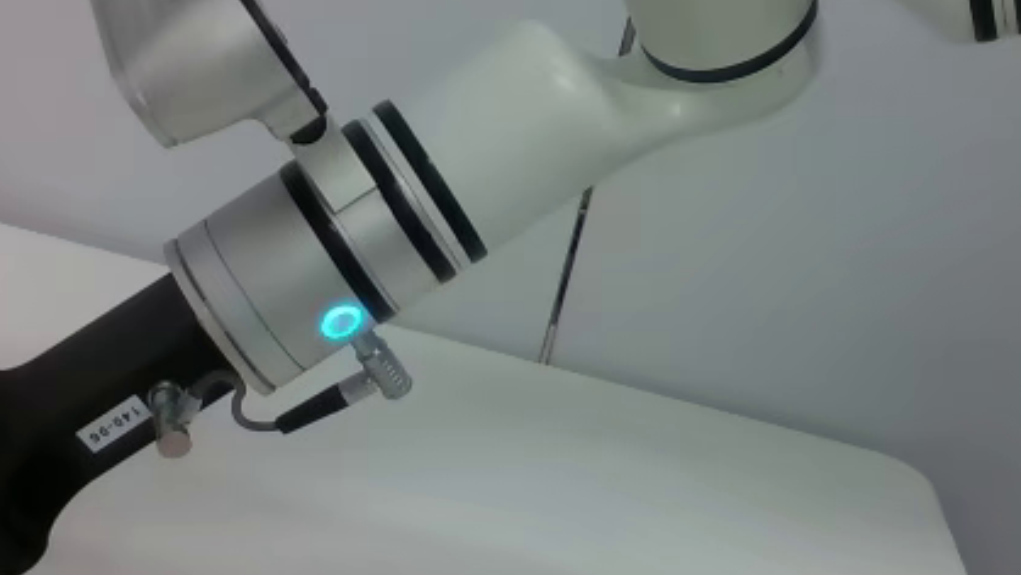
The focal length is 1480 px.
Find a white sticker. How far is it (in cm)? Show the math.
Location: (130, 412)
Opposite edges: (86, 443), (145, 404)
Size in the image = √((145 - 86)² + (443 - 404)²) = 71 px
Actual size ≈ 2.0 cm
Distance from the camera = focal length × actual size / size in the image = 1480 × 2.0 / 71 = 41.7 cm
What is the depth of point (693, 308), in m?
0.815
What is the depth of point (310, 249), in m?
0.433
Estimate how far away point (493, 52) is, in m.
0.442
